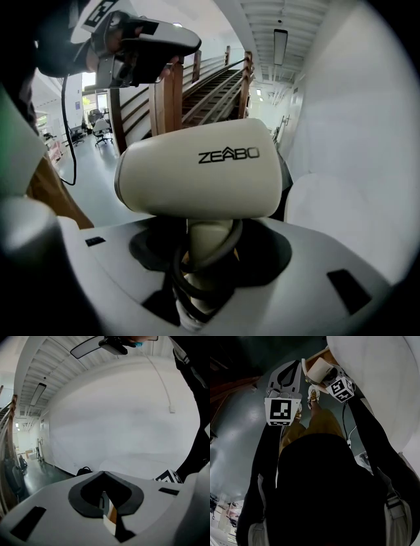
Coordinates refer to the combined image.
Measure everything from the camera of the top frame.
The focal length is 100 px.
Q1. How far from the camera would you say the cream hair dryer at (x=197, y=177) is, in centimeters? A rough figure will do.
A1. 6cm

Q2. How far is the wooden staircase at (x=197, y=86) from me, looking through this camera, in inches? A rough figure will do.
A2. 27in

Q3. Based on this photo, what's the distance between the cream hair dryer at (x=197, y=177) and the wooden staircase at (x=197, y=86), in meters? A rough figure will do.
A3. 0.94m

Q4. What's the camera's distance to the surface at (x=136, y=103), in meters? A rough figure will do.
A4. 1.36m

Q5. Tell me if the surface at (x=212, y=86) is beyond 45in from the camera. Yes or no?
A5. Yes

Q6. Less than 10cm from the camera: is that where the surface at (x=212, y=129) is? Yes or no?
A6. Yes

